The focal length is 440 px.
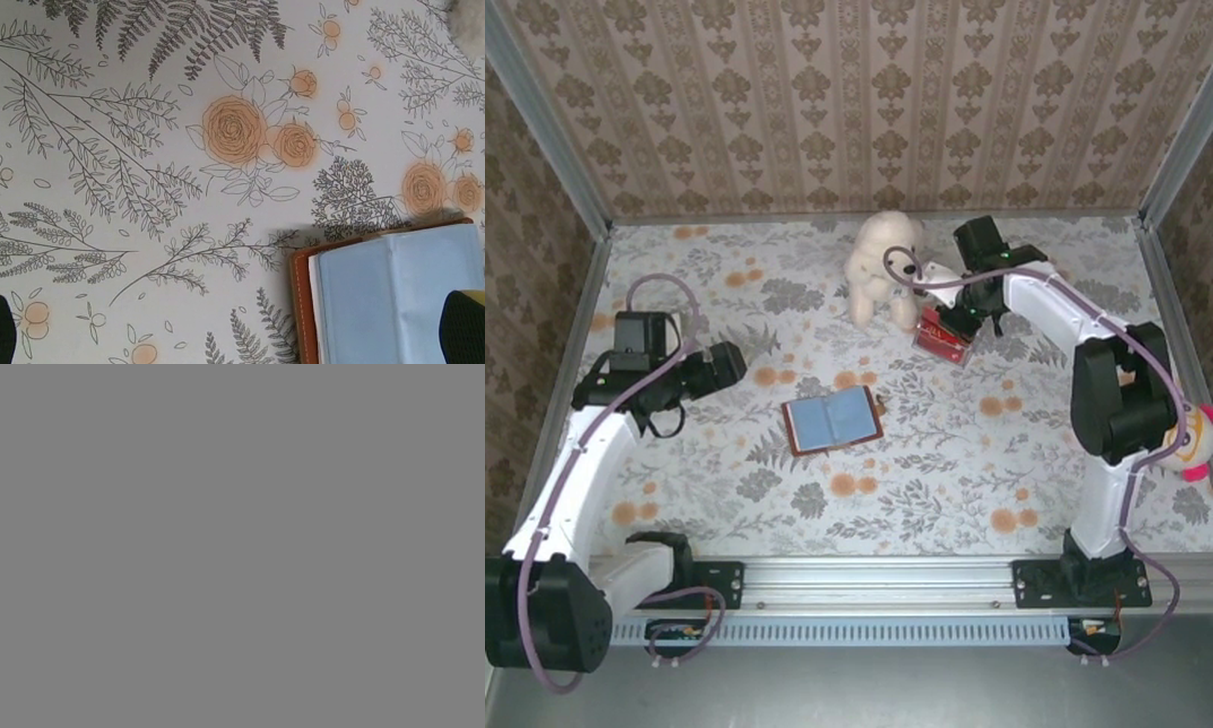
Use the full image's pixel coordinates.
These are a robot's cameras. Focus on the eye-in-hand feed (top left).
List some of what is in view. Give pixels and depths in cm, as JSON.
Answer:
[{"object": "card holder", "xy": [394, 314], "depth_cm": 28.4}, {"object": "desk", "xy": [79, 106], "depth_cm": 21.8}]

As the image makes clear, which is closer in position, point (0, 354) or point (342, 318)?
point (0, 354)

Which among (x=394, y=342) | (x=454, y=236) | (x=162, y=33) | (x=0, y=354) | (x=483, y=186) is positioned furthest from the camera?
(x=483, y=186)

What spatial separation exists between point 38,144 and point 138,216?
61mm

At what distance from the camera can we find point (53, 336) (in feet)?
0.690

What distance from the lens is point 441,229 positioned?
0.303 meters

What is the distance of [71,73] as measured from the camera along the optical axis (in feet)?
0.712

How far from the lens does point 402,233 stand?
29.4cm

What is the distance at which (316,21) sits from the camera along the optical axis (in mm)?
280

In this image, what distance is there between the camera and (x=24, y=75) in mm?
207

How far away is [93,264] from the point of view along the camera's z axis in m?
0.219

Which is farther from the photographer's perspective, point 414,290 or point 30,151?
point 414,290

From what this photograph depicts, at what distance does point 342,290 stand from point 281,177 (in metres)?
0.073

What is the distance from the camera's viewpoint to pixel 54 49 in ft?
0.701

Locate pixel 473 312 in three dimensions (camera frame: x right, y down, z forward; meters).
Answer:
(0.043, 0.024, 0.086)

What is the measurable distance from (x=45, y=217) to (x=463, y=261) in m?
0.266

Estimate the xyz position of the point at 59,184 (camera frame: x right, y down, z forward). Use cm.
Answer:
(-9.1, 0.1, 21.3)

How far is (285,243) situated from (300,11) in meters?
0.145
